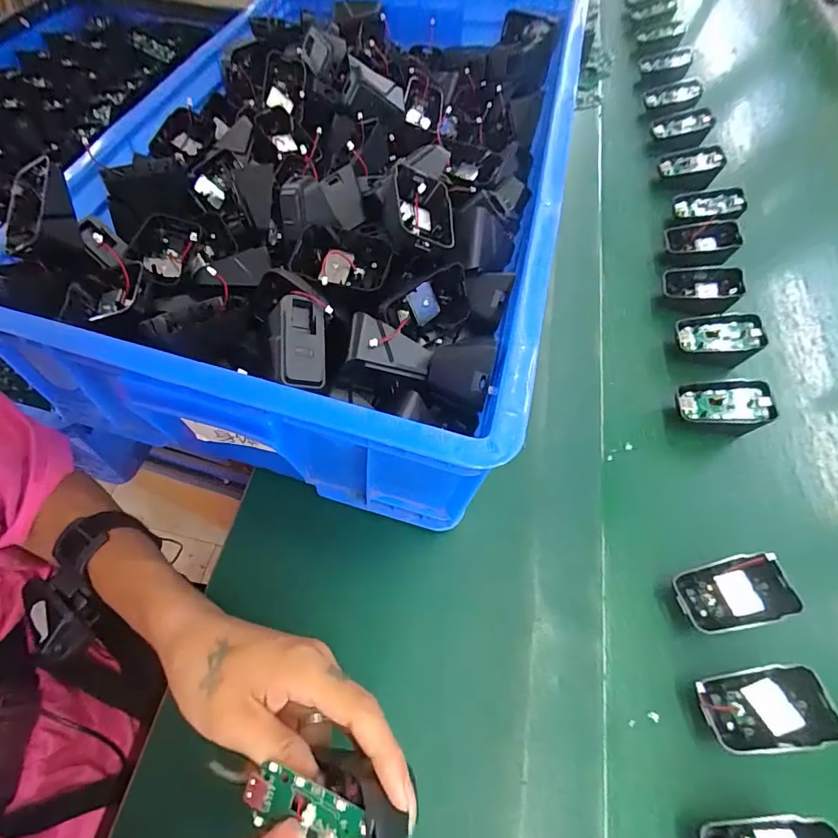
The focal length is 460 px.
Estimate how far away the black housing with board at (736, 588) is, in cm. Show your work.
Edges: (680, 611), (786, 578)
Physical size ~ 8.0 cm
Size in the image = sqrt((786 - 680)**2 + (611 - 578)**2) = 111 px
Distance from the camera = focal length * physical size / size in the image = 460 * 8.0 / 111 = 33.2 cm
